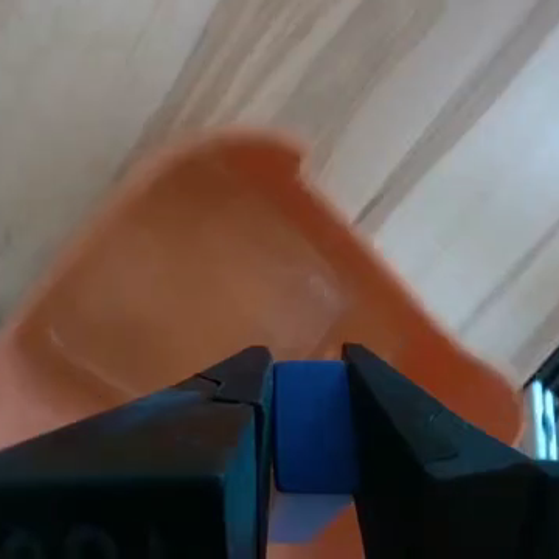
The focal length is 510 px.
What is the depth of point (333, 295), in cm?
18.5
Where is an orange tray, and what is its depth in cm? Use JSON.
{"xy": [221, 264], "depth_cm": 16.9}
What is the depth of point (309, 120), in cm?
16.1
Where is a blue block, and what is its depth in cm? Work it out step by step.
Position in the image: (314, 421)
Endpoints: (315, 362), (315, 493)
Apparent size = 493 - 362 = 131 px
True size ≈ 2.1 cm
Distance from the camera = focal length * true size / apparent size = 510 * 2.1 / 131 = 8.2 cm
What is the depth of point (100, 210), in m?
0.148
